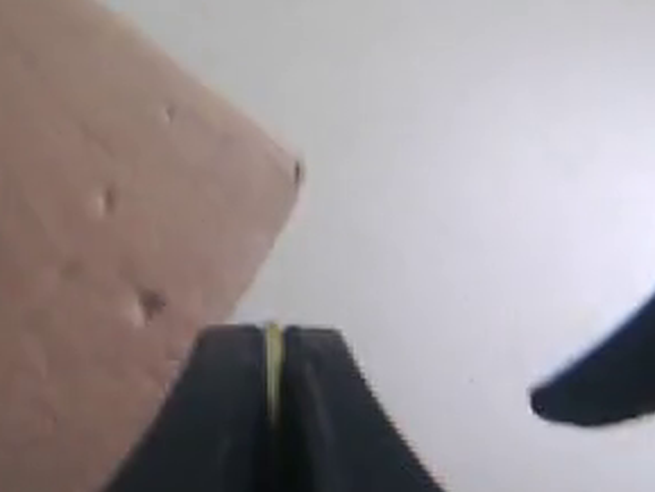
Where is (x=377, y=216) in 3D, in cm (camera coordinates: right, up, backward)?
(2.0, 1.2, -44.6)

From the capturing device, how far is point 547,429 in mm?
435

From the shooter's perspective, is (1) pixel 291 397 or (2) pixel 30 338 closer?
(1) pixel 291 397

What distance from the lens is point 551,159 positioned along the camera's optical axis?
512mm

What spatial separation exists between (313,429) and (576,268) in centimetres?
40.4

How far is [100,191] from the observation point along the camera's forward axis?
26.3cm

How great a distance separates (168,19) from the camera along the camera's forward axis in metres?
0.443

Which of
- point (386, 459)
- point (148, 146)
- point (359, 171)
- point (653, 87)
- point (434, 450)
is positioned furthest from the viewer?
point (653, 87)

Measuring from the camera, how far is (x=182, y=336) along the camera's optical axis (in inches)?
10.09

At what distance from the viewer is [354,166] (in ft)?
1.489

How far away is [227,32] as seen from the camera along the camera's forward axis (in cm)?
45.5

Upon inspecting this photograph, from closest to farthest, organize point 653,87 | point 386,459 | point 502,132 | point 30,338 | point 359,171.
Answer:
point 386,459 → point 30,338 → point 359,171 → point 502,132 → point 653,87

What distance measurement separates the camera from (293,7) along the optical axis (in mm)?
482

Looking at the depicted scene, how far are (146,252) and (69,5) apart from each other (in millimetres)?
72

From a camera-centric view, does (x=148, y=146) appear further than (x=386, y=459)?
Yes

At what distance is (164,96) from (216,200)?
0.032 meters

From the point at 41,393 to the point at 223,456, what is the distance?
15.4 centimetres

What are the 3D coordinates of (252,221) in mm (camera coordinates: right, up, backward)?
(-19, 6, -280)

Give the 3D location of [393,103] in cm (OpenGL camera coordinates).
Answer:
(2.9, 6.2, -48.2)

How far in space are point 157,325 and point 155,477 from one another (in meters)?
0.170

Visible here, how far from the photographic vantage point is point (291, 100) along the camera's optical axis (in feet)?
1.489

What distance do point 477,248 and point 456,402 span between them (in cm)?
7.2

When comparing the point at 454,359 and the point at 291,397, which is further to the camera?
the point at 454,359
